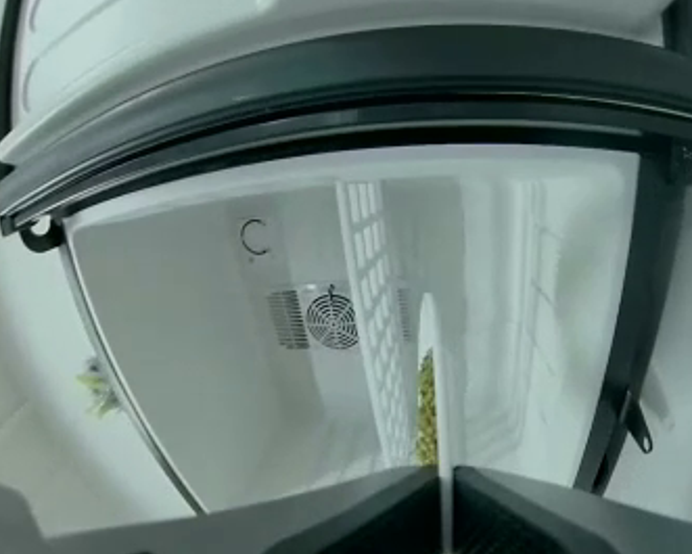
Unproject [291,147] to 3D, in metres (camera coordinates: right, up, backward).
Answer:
(-0.031, 0.070, -0.175)

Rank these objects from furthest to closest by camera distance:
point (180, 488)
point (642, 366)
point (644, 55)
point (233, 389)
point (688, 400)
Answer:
point (233, 389) → point (180, 488) → point (642, 366) → point (688, 400) → point (644, 55)

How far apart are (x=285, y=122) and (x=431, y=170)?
0.088 m

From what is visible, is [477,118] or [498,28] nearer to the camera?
[498,28]

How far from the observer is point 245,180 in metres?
0.199

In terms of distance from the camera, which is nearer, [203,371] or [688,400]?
[688,400]

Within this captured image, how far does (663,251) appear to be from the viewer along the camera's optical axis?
0.433 feet

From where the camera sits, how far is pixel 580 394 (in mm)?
185

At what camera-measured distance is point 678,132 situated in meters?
0.081

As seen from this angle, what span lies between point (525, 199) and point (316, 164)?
25.1 centimetres

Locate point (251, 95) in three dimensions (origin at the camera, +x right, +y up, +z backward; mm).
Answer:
(-40, 70, -122)

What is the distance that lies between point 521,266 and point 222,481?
466 millimetres

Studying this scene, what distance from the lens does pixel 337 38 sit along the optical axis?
109 millimetres

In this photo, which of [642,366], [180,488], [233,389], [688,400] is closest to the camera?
[688,400]

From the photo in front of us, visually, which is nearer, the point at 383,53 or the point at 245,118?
the point at 383,53

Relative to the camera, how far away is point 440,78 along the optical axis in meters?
0.103

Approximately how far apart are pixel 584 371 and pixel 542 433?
0.441 ft

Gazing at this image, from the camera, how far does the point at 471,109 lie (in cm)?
11.1

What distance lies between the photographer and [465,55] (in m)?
0.097

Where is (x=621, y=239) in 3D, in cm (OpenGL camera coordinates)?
(15.5, 2.8, -13.7)

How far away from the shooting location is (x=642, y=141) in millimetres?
115

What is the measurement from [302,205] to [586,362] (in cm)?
35.4

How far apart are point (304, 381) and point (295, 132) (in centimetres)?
42.5
